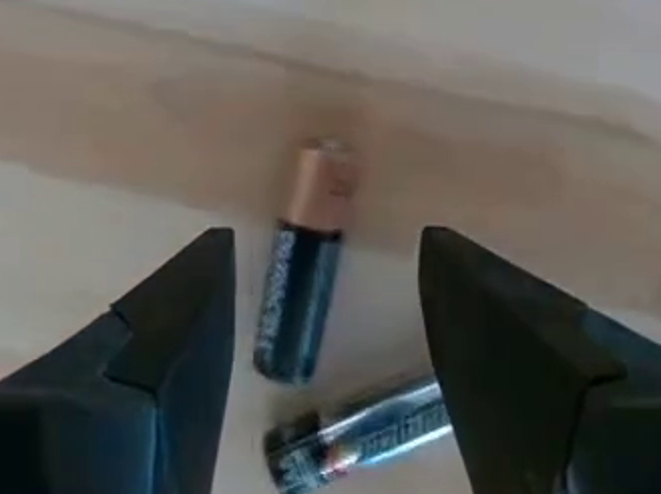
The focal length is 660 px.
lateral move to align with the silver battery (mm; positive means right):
9
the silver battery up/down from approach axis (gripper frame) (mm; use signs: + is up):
-47
